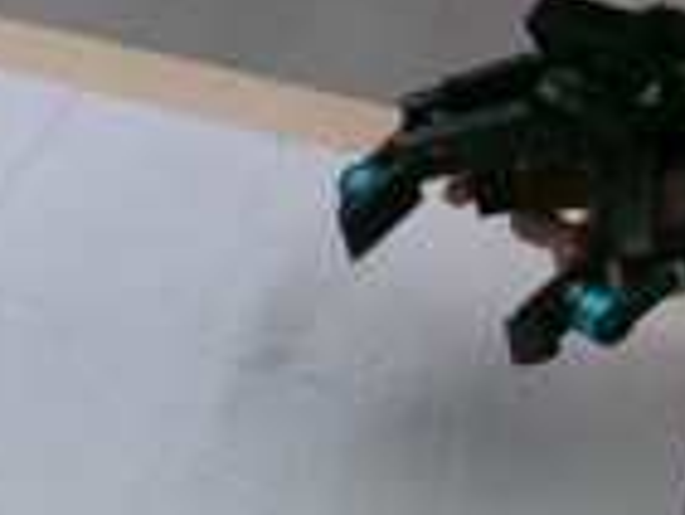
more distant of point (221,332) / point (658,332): point (658,332)
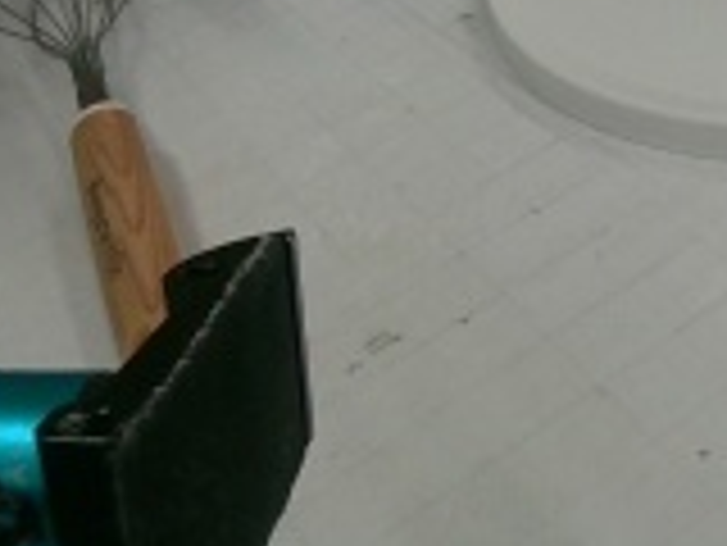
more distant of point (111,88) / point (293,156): point (111,88)
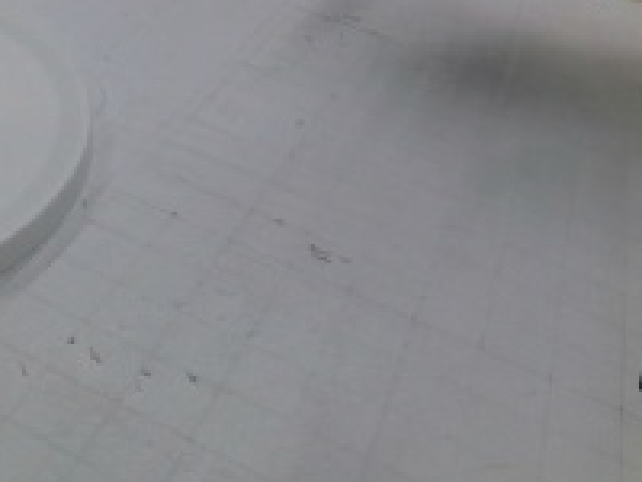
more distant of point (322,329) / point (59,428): point (322,329)
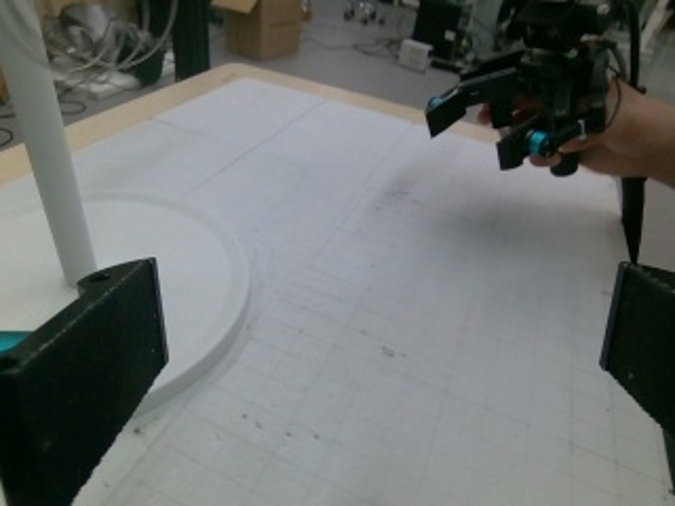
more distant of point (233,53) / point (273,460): point (233,53)
